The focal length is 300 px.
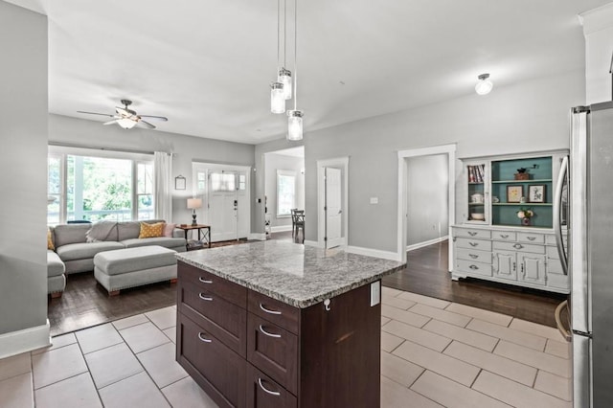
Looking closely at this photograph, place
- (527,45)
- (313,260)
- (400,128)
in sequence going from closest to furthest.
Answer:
(313,260), (527,45), (400,128)

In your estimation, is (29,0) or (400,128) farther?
(400,128)

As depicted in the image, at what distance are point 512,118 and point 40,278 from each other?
18.4 ft

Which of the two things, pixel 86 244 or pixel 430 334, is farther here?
pixel 86 244

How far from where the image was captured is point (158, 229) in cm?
582

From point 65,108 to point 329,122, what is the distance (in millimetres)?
4755

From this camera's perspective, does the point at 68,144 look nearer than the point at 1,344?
No

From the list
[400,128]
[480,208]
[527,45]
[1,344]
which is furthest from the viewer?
[400,128]

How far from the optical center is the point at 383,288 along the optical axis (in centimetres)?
403

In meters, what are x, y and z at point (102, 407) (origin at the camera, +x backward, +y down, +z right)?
(-1.77, 1.22, -1.22)

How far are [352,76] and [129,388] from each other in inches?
150

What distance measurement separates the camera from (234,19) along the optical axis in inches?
102

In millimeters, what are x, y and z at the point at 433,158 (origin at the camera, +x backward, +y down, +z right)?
(-7852, -1206, 3365)

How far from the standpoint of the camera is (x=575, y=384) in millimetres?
1445

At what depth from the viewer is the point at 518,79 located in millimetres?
3879

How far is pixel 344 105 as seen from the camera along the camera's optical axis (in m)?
5.01

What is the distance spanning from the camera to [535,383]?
2.00 m

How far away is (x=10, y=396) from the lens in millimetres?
1850

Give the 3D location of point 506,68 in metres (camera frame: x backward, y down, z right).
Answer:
(-3.56, -1.63, 2.40)

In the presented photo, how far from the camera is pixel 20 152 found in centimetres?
240

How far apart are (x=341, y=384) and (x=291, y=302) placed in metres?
0.54

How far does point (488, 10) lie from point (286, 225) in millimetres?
8804

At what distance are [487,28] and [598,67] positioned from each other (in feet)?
3.23
